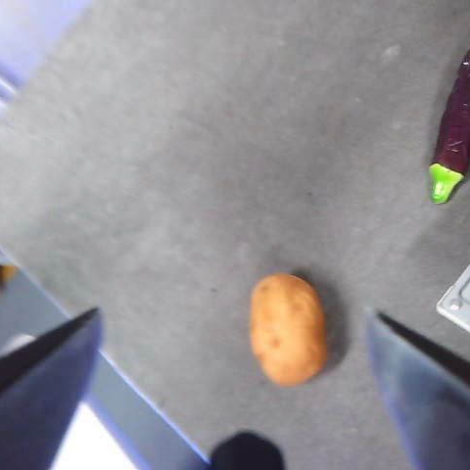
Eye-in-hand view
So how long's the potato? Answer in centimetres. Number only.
9
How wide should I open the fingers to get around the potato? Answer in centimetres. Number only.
6
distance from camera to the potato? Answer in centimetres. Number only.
34
